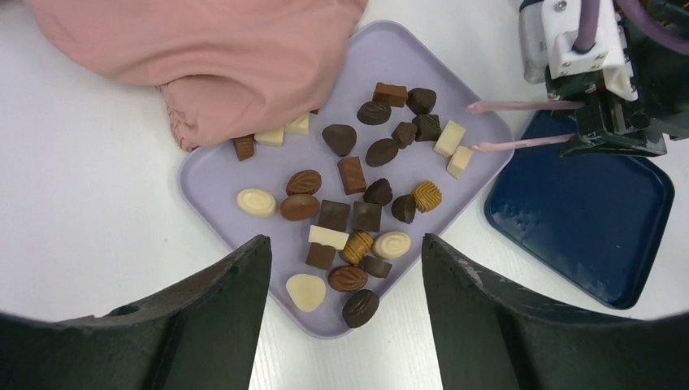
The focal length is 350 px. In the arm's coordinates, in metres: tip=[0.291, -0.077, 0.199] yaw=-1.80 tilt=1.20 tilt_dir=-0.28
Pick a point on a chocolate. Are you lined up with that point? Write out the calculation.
Chocolate: pixel (374, 113)
Where the gripper would land if it went straight down: (321, 277)
Gap right in the picture: about 0.052 m
Gap up in the picture: about 0.166 m
Picture right, in the arm's axes = (cos(yaw), sin(yaw)) = (cos(-1.80), sin(-1.80)) = (-0.227, -0.974)
Picture up, in the arm's axes = (-sin(yaw), cos(yaw)) = (0.974, -0.227)
Move = gap right * picture right + gap up * picture up = 0.052 * (-0.227, -0.974) + 0.166 * (0.974, -0.227) = (0.150, -0.088) m
Target = tip + move = (0.291, -0.077) + (0.150, -0.088) = (0.441, -0.165) m
Length of the move = sqrt(0.150^2 + (-0.088)^2) = 0.174 m
Lined up (within 0.02 m)? 0.174 >= 0.02, so no
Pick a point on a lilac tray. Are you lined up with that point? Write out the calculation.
Lilac tray: pixel (388, 58)
Where the gripper would land if it went straight down: (321, 277)
Gap right in the picture: about 0.072 m
Gap up in the picture: about 0.245 m
Picture right, in the arm's axes = (cos(yaw), sin(yaw)) = (cos(-1.80), sin(-1.80)) = (-0.227, -0.974)
Picture up, in the arm's axes = (-sin(yaw), cos(yaw)) = (0.974, -0.227)
Move = gap right * picture right + gap up * picture up = 0.072 * (-0.227, -0.974) + 0.245 * (0.974, -0.227) = (0.222, -0.126) m
Target = tip + move = (0.291, -0.077) + (0.222, -0.126) = (0.513, -0.203) m
Length of the move = sqrt(0.222^2 + (-0.126)^2) = 0.255 m
Lined up (within 0.02 m)? 0.255 >= 0.02, so no
